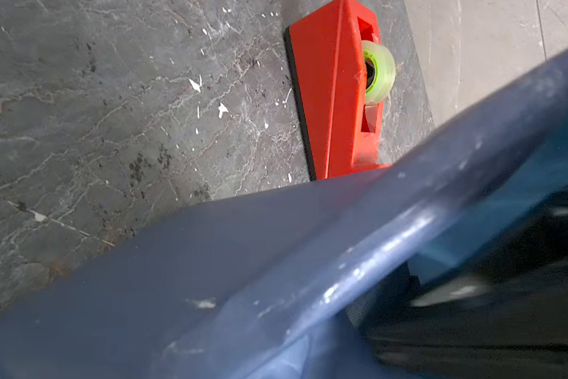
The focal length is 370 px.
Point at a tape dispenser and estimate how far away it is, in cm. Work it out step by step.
Position in the image: (336, 96)
Edge pixels: (294, 94), (395, 75)
Apparent size = √((395 - 294)² + (94 - 75)²) = 103 px
Actual size ≈ 8.9 cm
Distance = focal length · actual size / apparent size = 370 · 8.9 / 103 = 32.0 cm
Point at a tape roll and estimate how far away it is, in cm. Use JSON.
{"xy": [378, 67], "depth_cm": 30.7}
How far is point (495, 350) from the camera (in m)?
0.084
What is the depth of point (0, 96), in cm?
16.2
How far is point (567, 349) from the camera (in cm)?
7.6
